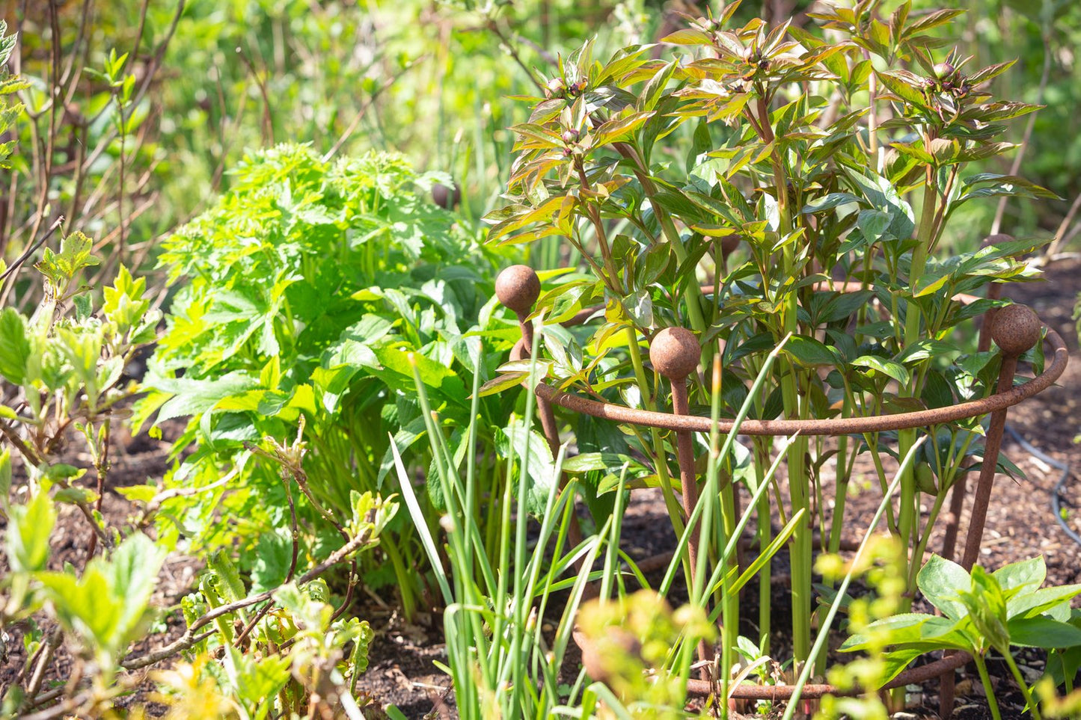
depth at the green leaf located at 108,598	668 millimeters.
the curved metal rod located at 830,423 depth (from camera)	877 millimeters.
the rusty metal plant support depth value	849 millimeters.
the rusty metal plant support located at 682,365 ↔ the shrub located at 311,349 distance	465 millimeters.
farthest of the thin branch located at 241,605 and the surface at 222,252	The surface at 222,252.
the thin branch located at 241,605 → the green leaf located at 108,598 length	199 millimeters.
which nearer the surface at 417,602 or the surface at 735,69	The surface at 735,69.
